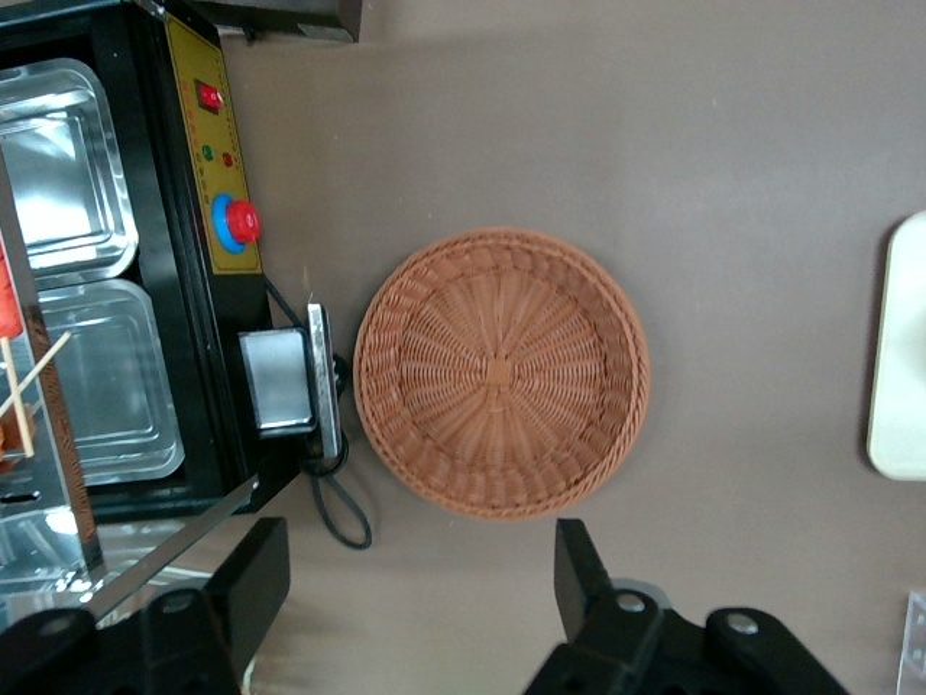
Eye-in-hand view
Q: Grasp planning: width of the round reddish-brown wicker basket located at (502,361) in cm?
A: 28.9 cm
